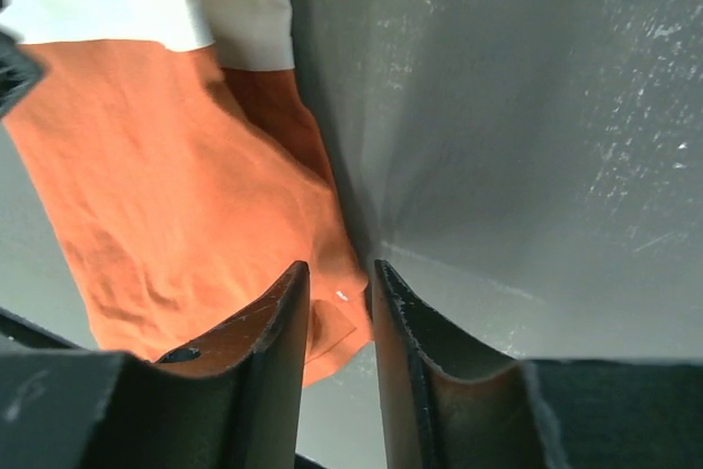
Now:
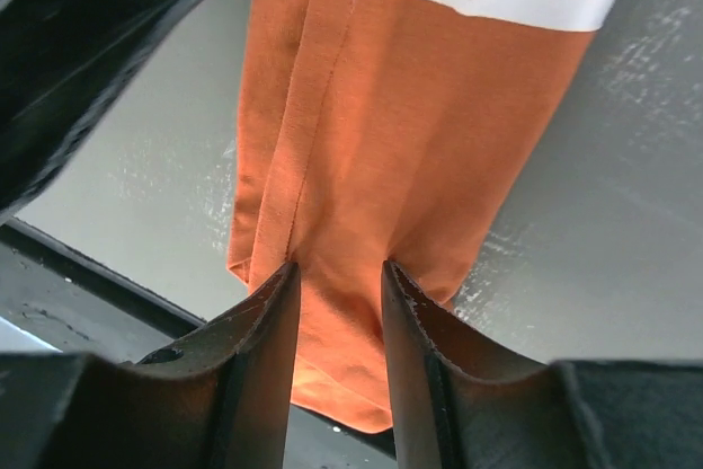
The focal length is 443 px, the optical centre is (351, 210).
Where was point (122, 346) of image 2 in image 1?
hidden
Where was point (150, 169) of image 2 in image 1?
[19, 232]
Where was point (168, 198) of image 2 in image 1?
[38, 253]
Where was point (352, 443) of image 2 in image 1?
hidden
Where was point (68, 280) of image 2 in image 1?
[11, 338]
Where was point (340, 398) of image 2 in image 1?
hidden
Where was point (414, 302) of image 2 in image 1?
on the gripper
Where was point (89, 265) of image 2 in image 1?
[22, 322]
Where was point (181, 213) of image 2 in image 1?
[49, 263]
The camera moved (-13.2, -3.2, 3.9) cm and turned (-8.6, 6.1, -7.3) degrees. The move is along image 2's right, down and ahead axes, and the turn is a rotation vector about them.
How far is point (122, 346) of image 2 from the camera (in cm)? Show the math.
Match in image 1: hidden, so can't triangulate
Estimated depth ≈ 31.8 cm
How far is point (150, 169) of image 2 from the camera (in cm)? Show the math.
Match in image 1: (19, 232)
Lens distortion: small
With the camera's turn undone = (19, 232) rotated by (8.6, -6.1, 7.3) degrees = (-62, 114)
Parallax in x = -62 − 150 = -212 px
Pixels from centre = -62 − 351 = -413 px
Depth = (focal length × move right − pixels from centre × move ahead) ÷ parallax = (443 × (-13.2) − (-413) × 3.9) ÷ (-212) = (-5847.6 − (-1610.7)) ÷ (-212) = -4236.9 ÷ (-212) = 20.0 cm
